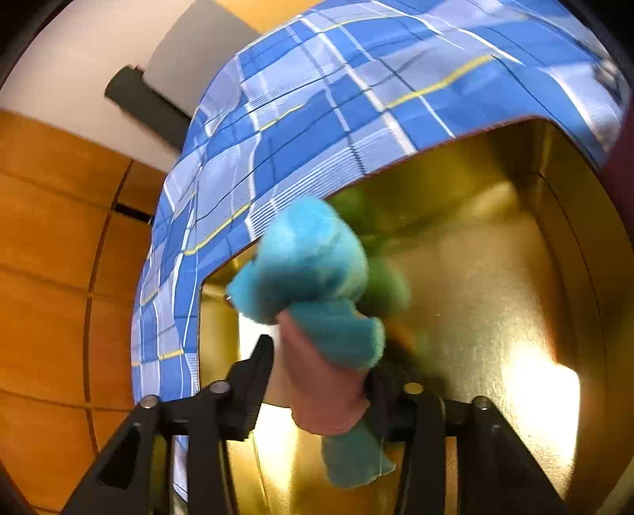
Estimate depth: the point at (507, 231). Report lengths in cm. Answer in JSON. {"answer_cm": 10.6}
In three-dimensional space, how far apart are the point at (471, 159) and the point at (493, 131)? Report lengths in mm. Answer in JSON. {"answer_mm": 21}
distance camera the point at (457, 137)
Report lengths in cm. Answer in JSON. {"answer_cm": 8.5}
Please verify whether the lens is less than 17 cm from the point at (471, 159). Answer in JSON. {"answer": true}
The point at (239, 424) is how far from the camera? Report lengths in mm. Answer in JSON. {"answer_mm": 63}
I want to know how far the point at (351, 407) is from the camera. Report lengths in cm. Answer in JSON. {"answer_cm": 9.4}
